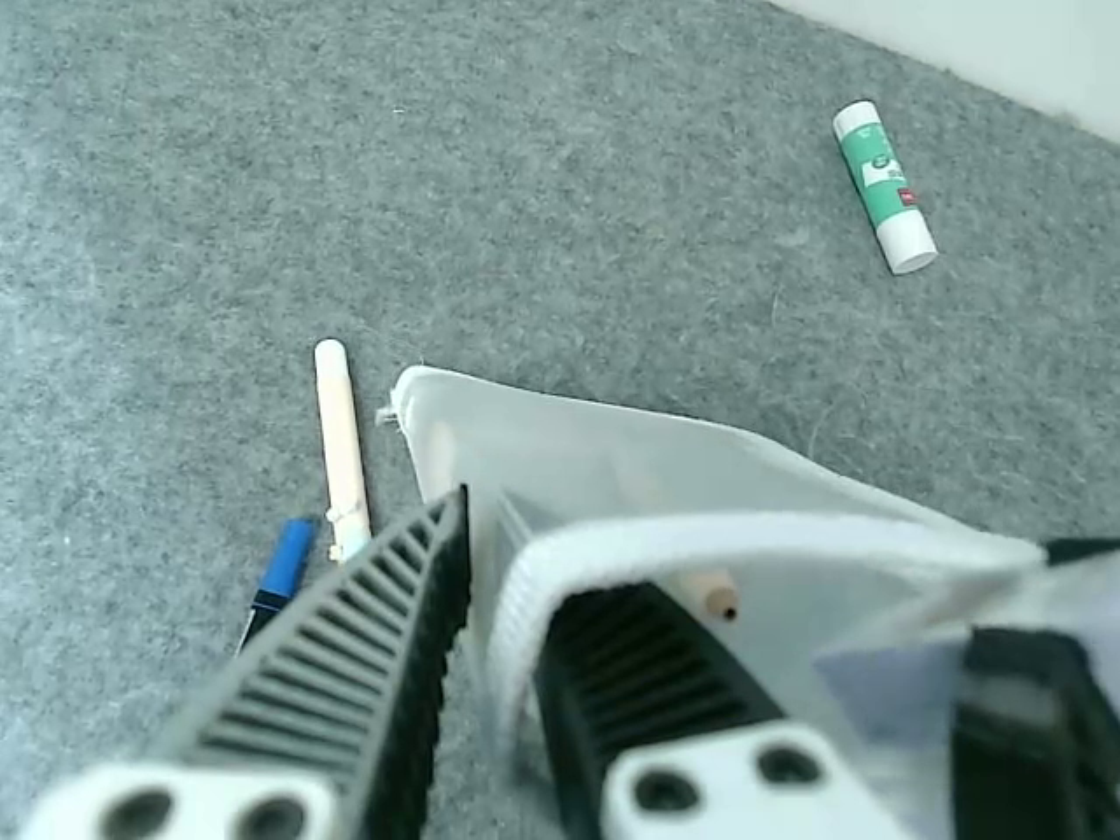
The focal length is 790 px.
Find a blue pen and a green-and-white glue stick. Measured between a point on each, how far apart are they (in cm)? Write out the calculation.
Blue pen: at (282, 578), depth ≈ 29.6 cm
Green-and-white glue stick: at (865, 144), depth ≈ 42.0 cm
Offset across the image ≈ 33.6 cm
Depth offset = 42.0 - 29.6 = 12.4 cm
Distance = sqrt(offset across the image^2 + depth offset^2) = sqrt(33.6^2 + 12.4^2) = 35.8 cm
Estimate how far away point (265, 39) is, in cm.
37.4
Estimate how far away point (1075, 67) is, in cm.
45.6
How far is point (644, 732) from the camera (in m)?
0.084
